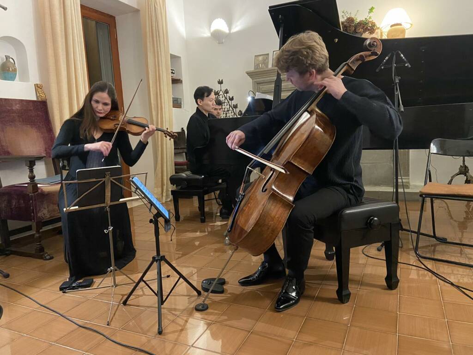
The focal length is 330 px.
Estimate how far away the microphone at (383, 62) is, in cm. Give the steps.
Opposite edges: (391, 53), (376, 71)
Real size parallel to the image plane ≈ 18.5 cm
Apparent size = sqrt((391 - 376)^2 + (71 - 53)^2) = 23 px
Depth = focal length * real size / apparent size = 330 * 18.5 / 23 = 265.4 cm
